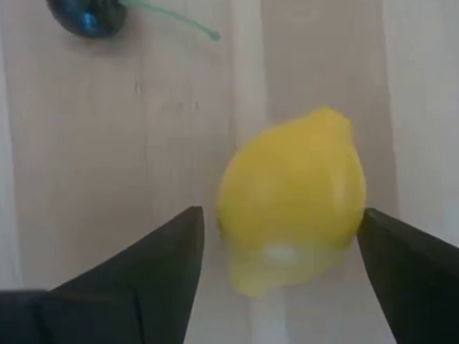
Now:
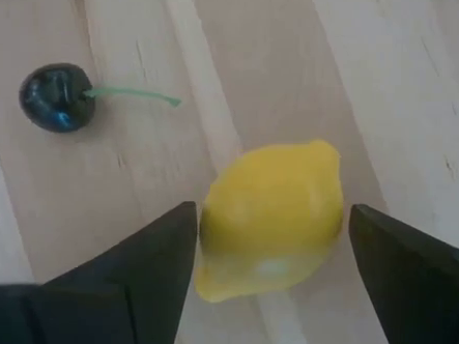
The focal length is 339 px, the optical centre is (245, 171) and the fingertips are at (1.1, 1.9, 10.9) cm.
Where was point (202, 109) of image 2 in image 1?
[239, 52]
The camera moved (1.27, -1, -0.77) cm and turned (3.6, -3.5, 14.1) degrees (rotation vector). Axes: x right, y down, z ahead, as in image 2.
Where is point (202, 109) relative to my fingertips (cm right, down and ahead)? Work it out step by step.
Match in image 1: (239, 52)
Lens distortion: small
With the camera's turn undone = (239, 52) rotated by (-3.6, 3.5, -14.1) degrees = (234, 78)
Parallax in x = 234 - 202 = 32 px
Pixels from centre = 234 - 245 = -11 px
Depth = (focal length * move right - pixels from centre * move ahead) / parallax = (339 * 1.27 - (-11) * (-0.77)) / 32 = (430.53 - 8.47) / 32 = 422.06 / 32 = 13.2 cm
Right of the camera = (x - centre x) * depth / focal length = (202 - 245) * 13.2 / 339 = -1.7 cm
Down from the camera = (y - centre y) * depth / focal length = (109 - 171) * 13.2 / 339 = -2.4 cm
From the fingertips = (right, down, depth) - fingertips = (-1.7, -2.4, 13.2) - (1.1, 1.9, 10.9) = (-2.8, -4.3, 2.3) cm
Is that point where the fingertips would close? no
